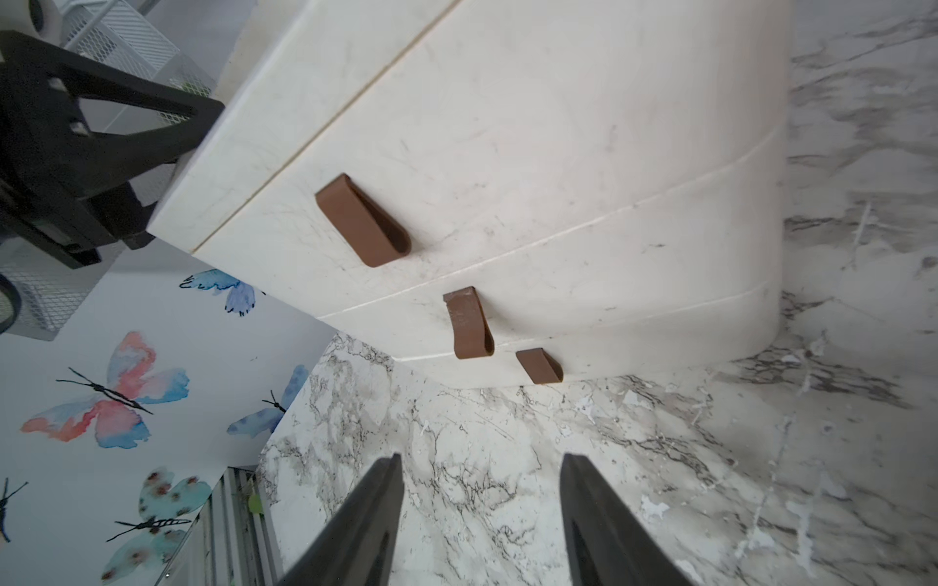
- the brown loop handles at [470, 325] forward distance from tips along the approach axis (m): 0.08
